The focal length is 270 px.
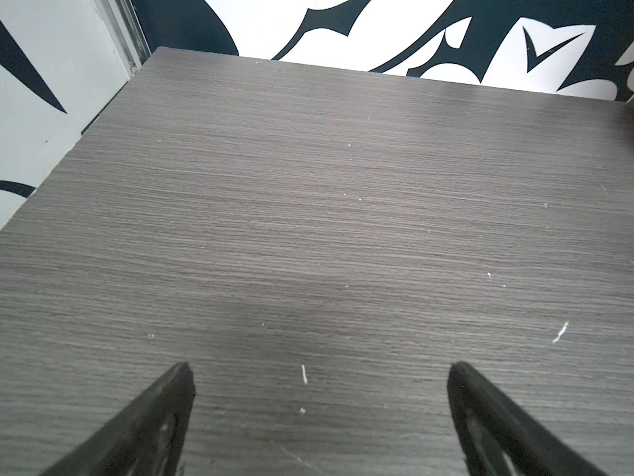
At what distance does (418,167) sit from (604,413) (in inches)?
8.60

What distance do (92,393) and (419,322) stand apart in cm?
20.7

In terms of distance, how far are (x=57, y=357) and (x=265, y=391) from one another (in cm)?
12.9

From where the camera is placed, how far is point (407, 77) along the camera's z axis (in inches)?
15.61

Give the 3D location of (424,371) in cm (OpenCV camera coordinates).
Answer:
(7.0, 8.1, 17.5)

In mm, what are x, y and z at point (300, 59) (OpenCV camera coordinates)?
(-25, -252, 391)

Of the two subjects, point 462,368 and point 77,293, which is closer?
point 462,368

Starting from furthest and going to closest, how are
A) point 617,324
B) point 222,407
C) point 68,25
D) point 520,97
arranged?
point 520,97 > point 68,25 > point 617,324 > point 222,407

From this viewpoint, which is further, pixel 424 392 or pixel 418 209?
pixel 418 209

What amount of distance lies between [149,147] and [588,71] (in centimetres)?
60.8

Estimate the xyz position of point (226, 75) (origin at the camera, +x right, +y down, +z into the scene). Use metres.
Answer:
(-0.126, -0.212, 0.362)

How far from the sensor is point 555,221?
254 mm

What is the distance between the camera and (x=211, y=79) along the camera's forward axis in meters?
0.353

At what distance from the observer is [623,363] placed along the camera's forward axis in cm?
18.7

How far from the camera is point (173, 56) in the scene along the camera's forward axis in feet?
1.245

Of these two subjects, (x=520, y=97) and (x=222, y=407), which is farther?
(x=520, y=97)

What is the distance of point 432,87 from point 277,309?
0.377 metres

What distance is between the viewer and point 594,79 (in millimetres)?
393

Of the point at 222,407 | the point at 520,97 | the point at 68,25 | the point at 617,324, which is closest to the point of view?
the point at 222,407

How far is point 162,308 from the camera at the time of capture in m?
0.184

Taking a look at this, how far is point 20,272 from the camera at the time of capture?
0.627 feet

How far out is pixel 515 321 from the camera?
19.7 cm

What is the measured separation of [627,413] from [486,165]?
0.217m
